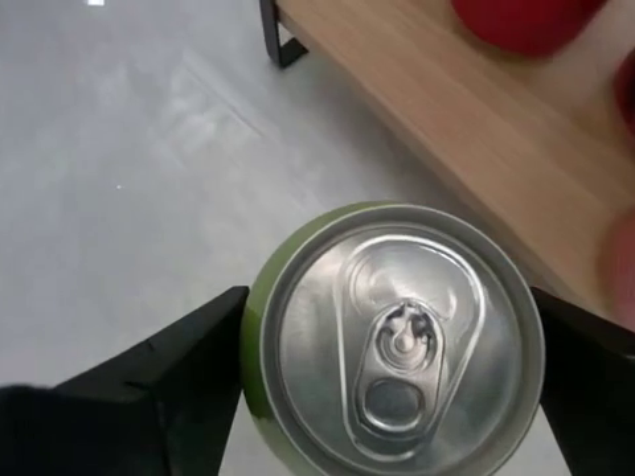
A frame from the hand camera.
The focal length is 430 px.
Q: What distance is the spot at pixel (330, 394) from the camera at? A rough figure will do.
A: 82 mm
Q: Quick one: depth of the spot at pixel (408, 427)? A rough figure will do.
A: 80 mm
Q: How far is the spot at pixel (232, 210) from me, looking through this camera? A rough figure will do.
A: 217 mm
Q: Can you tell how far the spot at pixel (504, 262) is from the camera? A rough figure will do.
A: 86 mm
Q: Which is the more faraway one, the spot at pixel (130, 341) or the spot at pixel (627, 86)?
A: The spot at pixel (130, 341)
